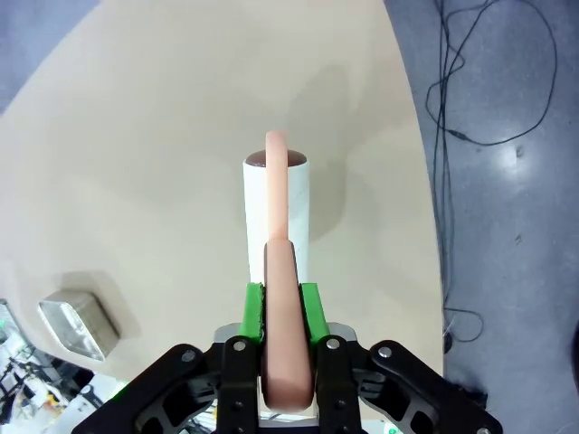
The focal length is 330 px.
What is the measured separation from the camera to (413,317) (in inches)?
11.92

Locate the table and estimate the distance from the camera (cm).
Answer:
[163,136], 31.3 cm

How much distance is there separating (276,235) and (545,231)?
1.22 metres

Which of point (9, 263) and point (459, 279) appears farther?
point (459, 279)

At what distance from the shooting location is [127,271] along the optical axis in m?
0.42

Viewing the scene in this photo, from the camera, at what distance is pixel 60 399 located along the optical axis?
150.7cm

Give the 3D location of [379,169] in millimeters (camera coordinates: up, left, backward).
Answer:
(43, -72, -258)

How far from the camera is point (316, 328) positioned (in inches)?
4.60

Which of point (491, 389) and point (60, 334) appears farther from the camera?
point (491, 389)

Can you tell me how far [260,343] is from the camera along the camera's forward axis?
0.11 m

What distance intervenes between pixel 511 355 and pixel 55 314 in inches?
66.71

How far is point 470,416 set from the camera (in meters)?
0.07

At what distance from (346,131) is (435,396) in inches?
8.39

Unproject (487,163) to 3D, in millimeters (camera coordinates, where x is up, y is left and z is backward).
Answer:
(196, -654, -946)

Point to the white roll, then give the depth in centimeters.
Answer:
(256, 210), 19.8 centimeters

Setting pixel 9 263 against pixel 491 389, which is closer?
pixel 9 263

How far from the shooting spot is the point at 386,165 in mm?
254

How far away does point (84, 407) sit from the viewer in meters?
0.75

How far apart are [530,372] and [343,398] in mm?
1752
